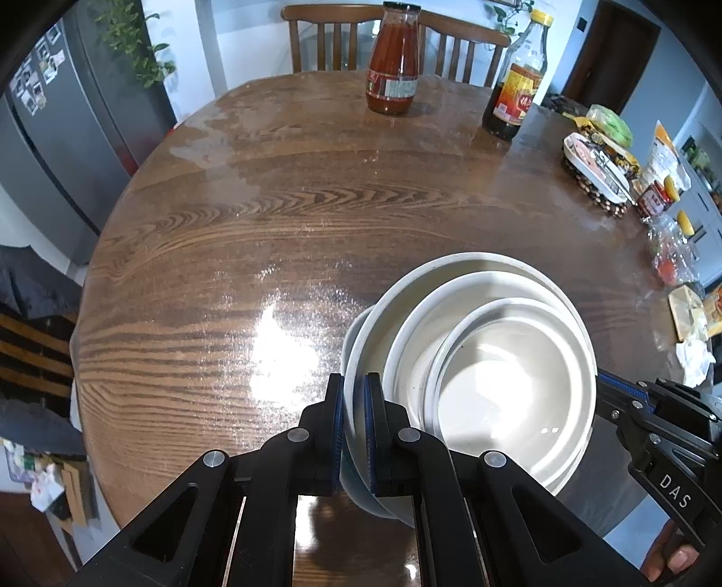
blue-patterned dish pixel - no blue-patterned dish visible
wooden table pixel - column 280, row 217
pixel column 438, row 279 depth from viewpoint - 126 millimeters
pixel column 415, row 479 depth value - 65 millimeters
